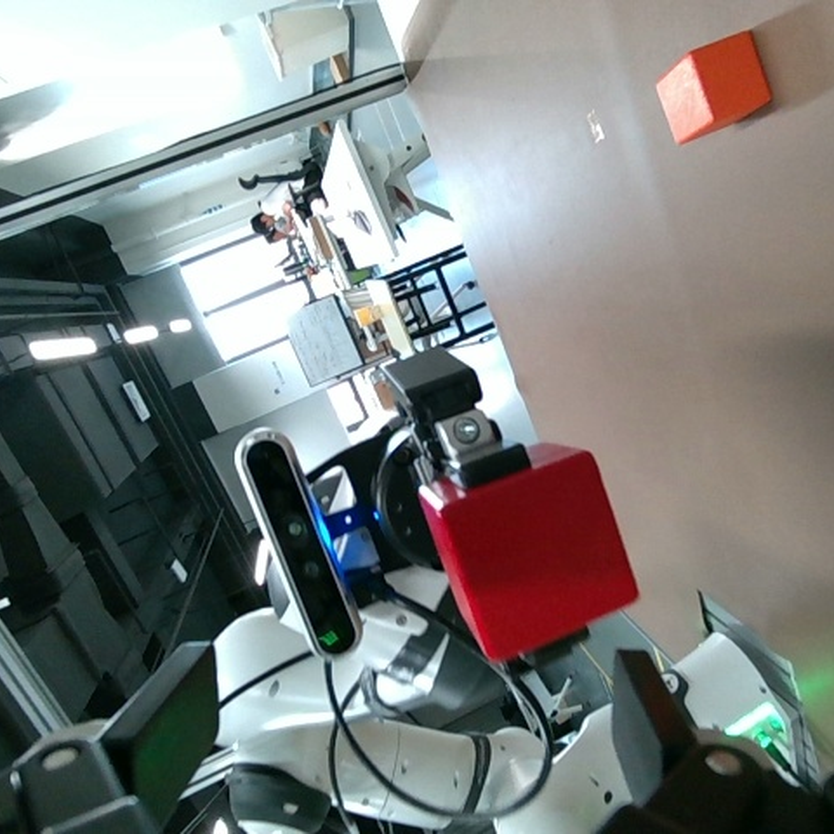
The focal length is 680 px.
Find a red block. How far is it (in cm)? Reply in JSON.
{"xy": [529, 546], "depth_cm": 24.5}
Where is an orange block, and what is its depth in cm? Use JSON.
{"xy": [714, 87], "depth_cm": 44.7}
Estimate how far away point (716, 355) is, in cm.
65.5
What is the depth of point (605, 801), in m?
0.728
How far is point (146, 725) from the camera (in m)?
0.117
